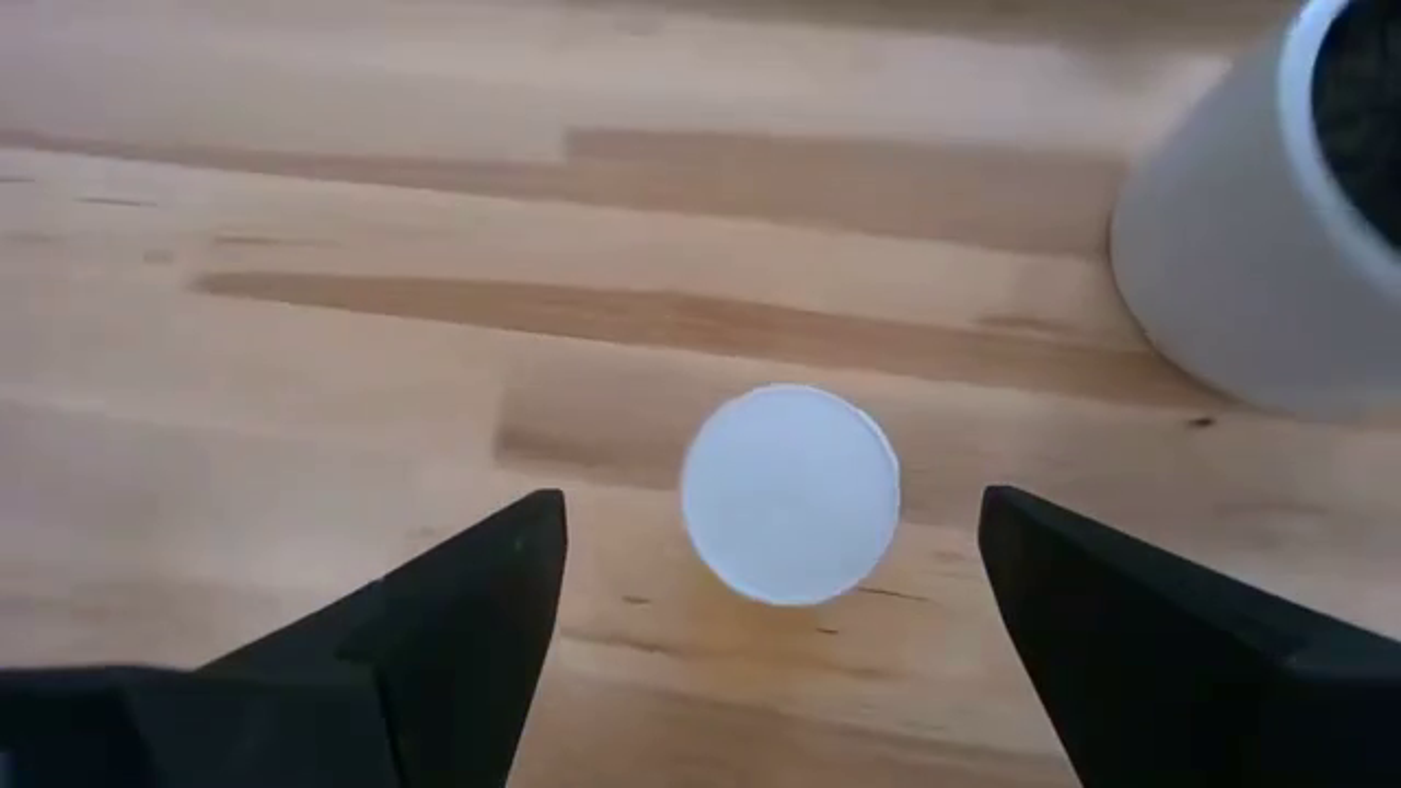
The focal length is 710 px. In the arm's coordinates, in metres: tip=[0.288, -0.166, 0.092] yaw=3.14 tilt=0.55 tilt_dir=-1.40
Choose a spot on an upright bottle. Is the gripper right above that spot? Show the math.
Upright bottle: pixel (791, 493)
Going straight down, the gripper lands at: (785, 514)
Gap right in the image ≈ 0.001 m
Gap up in the image ≈ 0.004 m
Image right, in the arm's axes = (cos(yaw), sin(yaw)) = (cos(3.14), sin(3.14)) = (-1.000, 0.002)
Image up, in the arm's axes = (-sin(yaw), cos(yaw)) = (-0.002, -1.000)
Move = gap right × image right + gap up × image up = 0.001 × (-1.000, 0.002) + 0.004 × (-0.002, -1.000) = (-0.001, -0.004) m
New position = tip + move = (0.288, -0.166) + (-0.001, -0.004) = (0.287, -0.170) m
Distance to move = √((-0.001)² + (-0.004)²) = 0.004 m
Lined up (within 0.02 m)? 0.004 < 0.02, so yes
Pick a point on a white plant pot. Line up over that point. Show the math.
White plant pot: pixel (1283, 219)
Going straight down, the gripper lands at: (785, 514)
Gap right in the image ≈ 0.107 m
Gap up in the image ≈ 0.061 m
Image right, in the arm's axes = (cos(yaw), sin(yaw)) = (cos(3.14), sin(3.14)) = (-1.000, 0.002)
Image up, in the arm's axes = (-sin(yaw), cos(yaw)) = (-0.002, -1.000)
Move = gap right × image right + gap up × image up = 0.107 × (-1.000, 0.002) + 0.061 × (-0.002, -1.000) = (-0.107, -0.061) m
New position = tip + move = (0.288, -0.166) + (-0.107, -0.061) = (0.181, -0.227) m
Distance to move = √((-0.107)² + (-0.061)²) = 0.123 m
Lined up before the move (within 0.02 m)? 0.123 ≥ 0.02, so no
